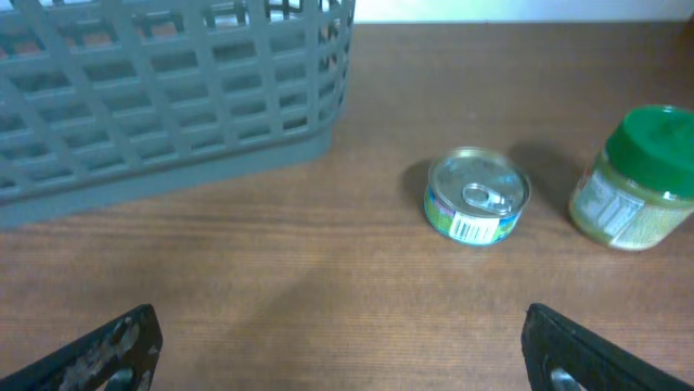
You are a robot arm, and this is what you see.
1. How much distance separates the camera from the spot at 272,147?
around 30.6 cm
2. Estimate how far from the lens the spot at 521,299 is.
around 23.9 cm
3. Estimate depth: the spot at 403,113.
around 38.8 cm
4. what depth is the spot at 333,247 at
around 26.9 cm
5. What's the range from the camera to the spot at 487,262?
around 25.8 cm
